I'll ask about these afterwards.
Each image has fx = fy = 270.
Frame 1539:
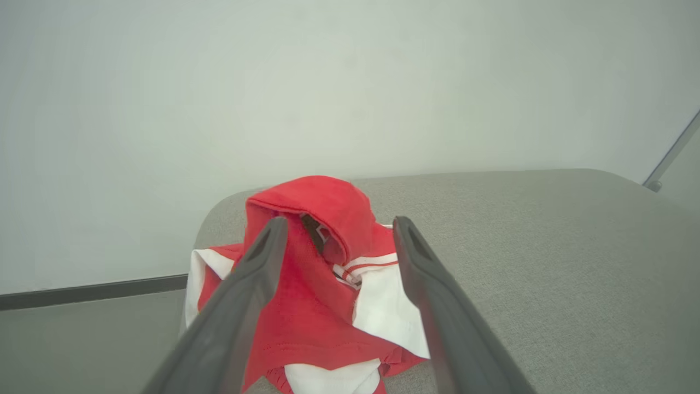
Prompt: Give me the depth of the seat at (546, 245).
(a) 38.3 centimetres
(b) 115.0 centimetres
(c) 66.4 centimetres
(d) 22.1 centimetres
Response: (a) 38.3 centimetres

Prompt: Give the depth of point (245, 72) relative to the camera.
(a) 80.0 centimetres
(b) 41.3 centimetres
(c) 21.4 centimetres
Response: (b) 41.3 centimetres

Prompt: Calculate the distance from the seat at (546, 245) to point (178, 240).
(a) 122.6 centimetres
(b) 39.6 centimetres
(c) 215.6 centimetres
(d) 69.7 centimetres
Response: (d) 69.7 centimetres

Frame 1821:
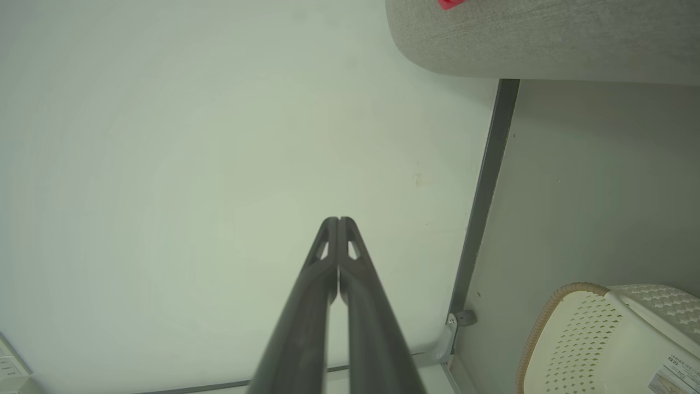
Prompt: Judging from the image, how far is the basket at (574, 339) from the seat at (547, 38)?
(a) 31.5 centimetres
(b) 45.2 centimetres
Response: (b) 45.2 centimetres

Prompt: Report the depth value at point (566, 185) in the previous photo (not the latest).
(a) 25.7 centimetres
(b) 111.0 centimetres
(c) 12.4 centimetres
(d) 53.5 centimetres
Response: (d) 53.5 centimetres

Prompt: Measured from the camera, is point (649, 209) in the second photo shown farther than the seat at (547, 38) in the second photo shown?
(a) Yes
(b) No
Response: (a) Yes

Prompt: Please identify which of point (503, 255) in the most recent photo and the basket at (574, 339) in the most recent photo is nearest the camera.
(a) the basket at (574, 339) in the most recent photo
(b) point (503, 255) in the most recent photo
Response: (a) the basket at (574, 339) in the most recent photo

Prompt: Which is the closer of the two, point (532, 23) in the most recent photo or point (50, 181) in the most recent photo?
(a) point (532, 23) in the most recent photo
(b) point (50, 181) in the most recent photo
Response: (a) point (532, 23) in the most recent photo

